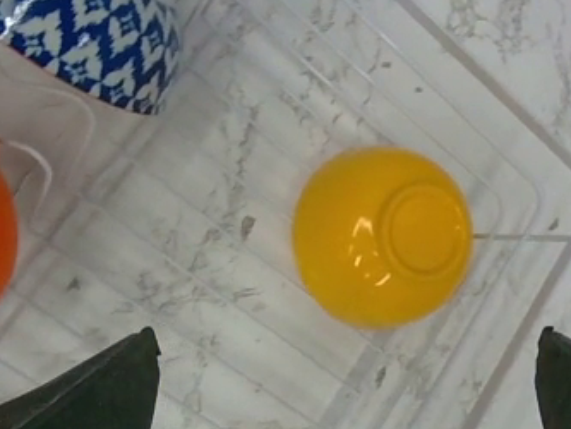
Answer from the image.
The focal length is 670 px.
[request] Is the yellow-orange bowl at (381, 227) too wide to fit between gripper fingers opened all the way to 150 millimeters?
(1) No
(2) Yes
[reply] (1)
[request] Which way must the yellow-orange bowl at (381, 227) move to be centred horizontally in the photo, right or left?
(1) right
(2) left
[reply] (2)
